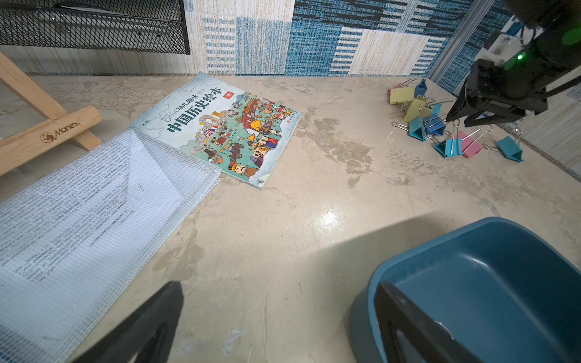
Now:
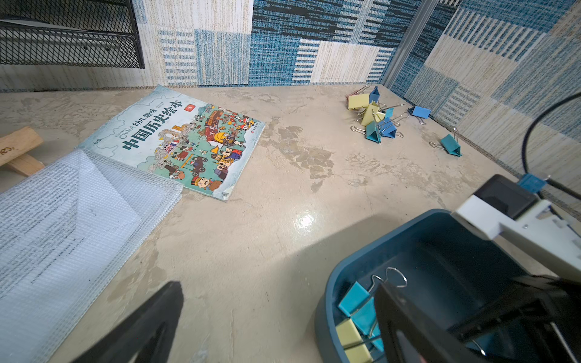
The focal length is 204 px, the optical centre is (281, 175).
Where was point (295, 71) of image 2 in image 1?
[333, 61]
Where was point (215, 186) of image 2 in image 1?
[251, 173]
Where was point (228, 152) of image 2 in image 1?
[264, 140]
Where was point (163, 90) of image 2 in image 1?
[204, 77]
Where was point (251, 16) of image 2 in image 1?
[293, 3]
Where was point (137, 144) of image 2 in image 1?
[180, 128]
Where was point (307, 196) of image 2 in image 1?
[343, 191]
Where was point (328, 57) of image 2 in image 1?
[370, 46]
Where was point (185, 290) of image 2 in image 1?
[220, 271]
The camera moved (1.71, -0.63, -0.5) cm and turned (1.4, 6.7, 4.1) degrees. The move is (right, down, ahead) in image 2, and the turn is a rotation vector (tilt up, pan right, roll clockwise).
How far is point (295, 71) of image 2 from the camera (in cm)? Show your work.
In image 1: (333, 61)
Lens distortion: small, but non-square pixels can throw off triangulation
Estimated depth ≈ 58.3 cm
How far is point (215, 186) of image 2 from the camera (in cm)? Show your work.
In image 1: (251, 173)
Lens distortion: small
Without the rotation = (251, 173) rotated by (-1.4, -6.7, -4.1) degrees = (226, 181)
Parallax in x = 226 - 215 = 11 px
Pixels from centre = 226 - 281 = -55 px
Depth = (focal length × move right - pixels from centre × move ahead) / parallax = (204 × 1.71 - (-55) × (-0.5)) / 11 = (348.84 - 27.5) / 11 = 321.34 / 11 = 29.2 cm
